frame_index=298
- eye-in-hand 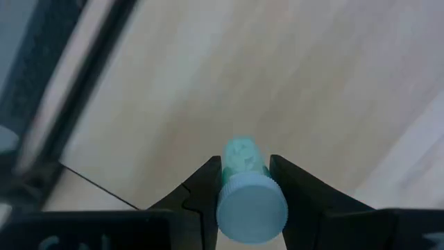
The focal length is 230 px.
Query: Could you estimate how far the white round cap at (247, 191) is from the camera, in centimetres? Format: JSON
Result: {"value_cm": 7.5}
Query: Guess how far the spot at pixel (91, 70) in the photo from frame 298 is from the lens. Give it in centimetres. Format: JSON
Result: {"value_cm": 17.4}
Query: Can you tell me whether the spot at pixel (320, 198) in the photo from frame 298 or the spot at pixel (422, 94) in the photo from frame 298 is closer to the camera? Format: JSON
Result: {"value": "spot at pixel (320, 198) in the photo from frame 298"}
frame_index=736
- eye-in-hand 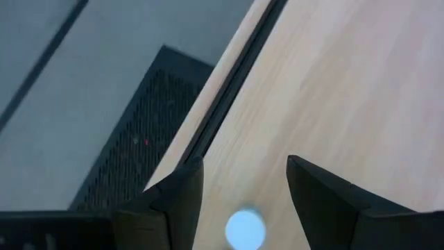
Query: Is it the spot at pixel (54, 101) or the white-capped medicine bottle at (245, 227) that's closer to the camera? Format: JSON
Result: {"value": "white-capped medicine bottle at (245, 227)"}
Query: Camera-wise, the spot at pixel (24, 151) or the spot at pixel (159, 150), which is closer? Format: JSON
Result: {"value": "spot at pixel (159, 150)"}
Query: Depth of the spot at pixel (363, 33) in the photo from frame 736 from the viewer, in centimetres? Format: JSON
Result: {"value_cm": 22.8}
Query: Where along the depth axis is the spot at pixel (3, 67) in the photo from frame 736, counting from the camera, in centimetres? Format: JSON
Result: {"value_cm": 137.3}
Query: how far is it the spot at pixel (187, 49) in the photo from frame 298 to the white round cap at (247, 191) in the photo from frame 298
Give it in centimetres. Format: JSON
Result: {"value_cm": 12.3}
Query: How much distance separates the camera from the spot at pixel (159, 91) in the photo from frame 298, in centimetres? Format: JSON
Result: {"value_cm": 17.2}
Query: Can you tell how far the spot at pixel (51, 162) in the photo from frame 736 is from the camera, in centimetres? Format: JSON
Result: {"value_cm": 120.8}
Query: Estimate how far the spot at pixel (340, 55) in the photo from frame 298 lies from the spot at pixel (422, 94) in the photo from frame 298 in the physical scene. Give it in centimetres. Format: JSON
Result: {"value_cm": 6.6}
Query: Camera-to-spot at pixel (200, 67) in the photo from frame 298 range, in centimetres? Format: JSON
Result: {"value_cm": 16.6}
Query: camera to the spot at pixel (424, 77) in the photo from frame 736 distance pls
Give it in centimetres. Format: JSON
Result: {"value_cm": 21.2}
